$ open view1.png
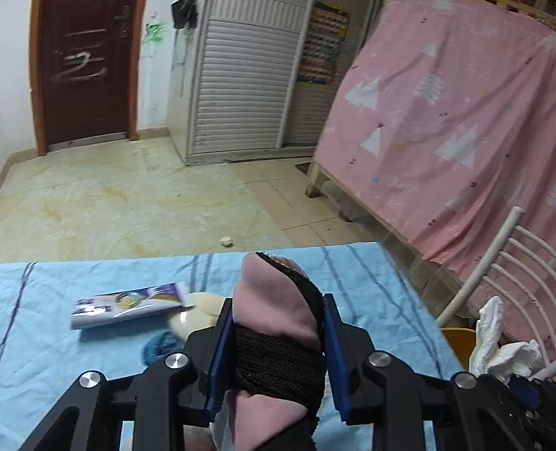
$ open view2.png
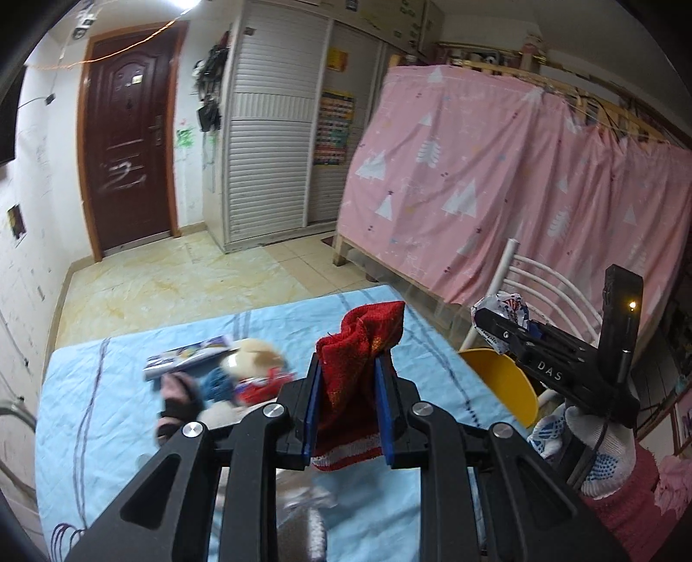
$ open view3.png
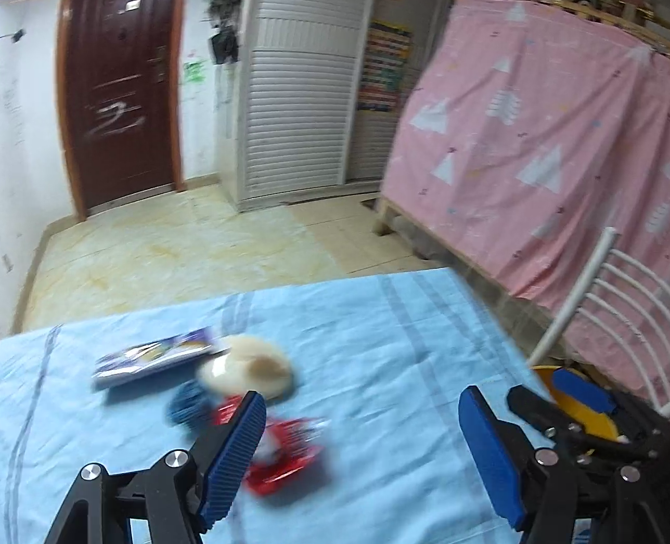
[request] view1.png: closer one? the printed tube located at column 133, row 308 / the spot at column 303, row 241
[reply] The printed tube located at column 133, row 308
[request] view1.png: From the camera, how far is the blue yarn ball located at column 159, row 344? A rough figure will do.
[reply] 20 cm
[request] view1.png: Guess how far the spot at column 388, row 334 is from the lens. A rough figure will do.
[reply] 29 cm
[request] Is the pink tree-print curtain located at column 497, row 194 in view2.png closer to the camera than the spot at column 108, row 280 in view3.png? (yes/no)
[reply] Yes
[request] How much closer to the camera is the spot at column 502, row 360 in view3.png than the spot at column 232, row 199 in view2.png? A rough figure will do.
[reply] 146 cm
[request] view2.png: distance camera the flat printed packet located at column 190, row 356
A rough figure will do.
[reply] 26 cm
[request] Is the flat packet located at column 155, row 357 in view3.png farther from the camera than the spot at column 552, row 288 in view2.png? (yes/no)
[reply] No
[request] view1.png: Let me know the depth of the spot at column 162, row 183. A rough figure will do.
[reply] 178 cm
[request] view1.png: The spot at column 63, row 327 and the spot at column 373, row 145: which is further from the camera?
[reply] The spot at column 373, row 145
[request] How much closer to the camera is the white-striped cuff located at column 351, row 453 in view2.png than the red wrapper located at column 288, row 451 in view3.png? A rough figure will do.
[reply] 8 cm
